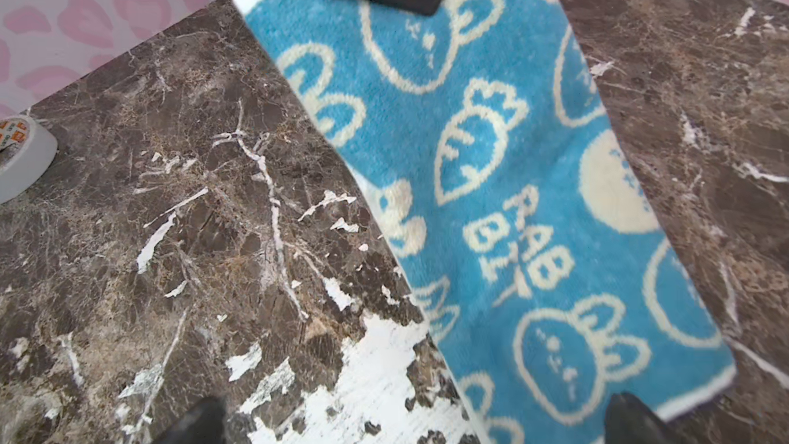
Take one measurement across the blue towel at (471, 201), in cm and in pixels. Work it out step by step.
Real size ~ 12.2 cm
Opposite edges: (391, 246), (610, 125)
Apparent size = sqrt((610 - 391)**2 + (246 - 125)**2) = 250 px
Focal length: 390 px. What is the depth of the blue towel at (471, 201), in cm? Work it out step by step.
Distance from the camera = focal length * real size / apparent size = 390 * 12.2 / 250 = 19.0 cm
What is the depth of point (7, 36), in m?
0.447
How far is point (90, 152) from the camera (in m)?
0.377
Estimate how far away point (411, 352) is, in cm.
23.0
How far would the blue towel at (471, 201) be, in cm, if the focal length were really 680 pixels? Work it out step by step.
Distance from the camera = focal length * real size / apparent size = 680 * 12.2 / 250 = 33.2 cm
